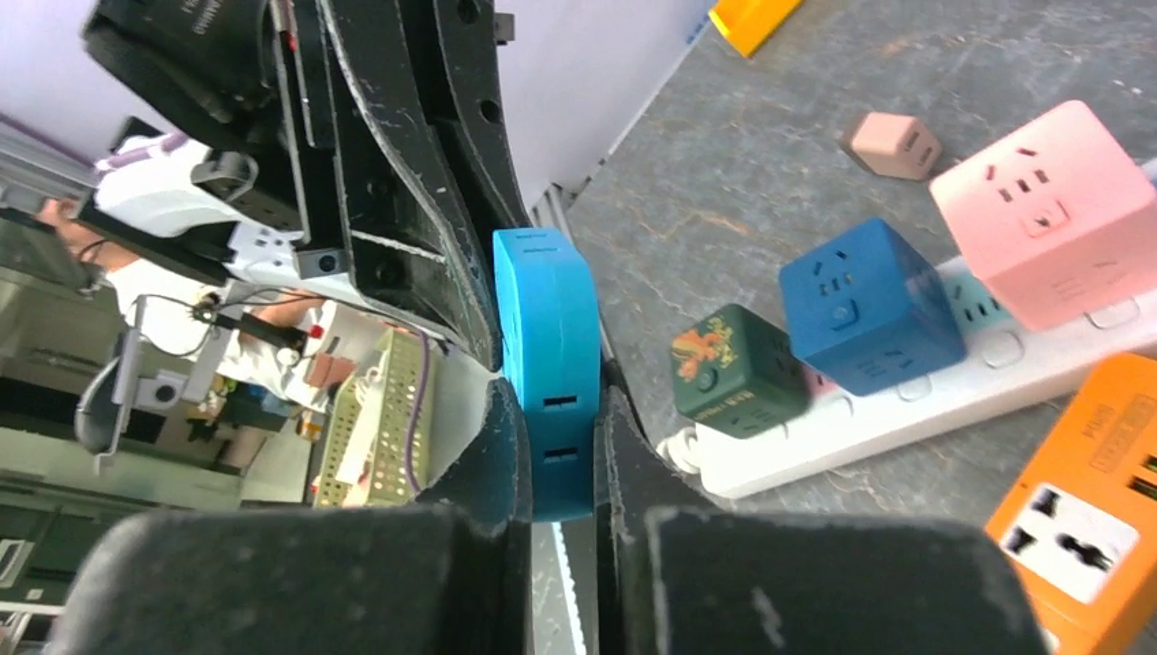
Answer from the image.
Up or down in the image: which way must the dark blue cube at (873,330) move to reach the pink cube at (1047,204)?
up
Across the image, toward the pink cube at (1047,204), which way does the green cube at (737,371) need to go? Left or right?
right
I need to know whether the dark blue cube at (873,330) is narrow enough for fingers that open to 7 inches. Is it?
yes
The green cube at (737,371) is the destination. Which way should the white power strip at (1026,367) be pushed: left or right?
left
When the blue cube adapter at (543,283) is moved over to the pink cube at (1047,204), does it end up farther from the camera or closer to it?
farther
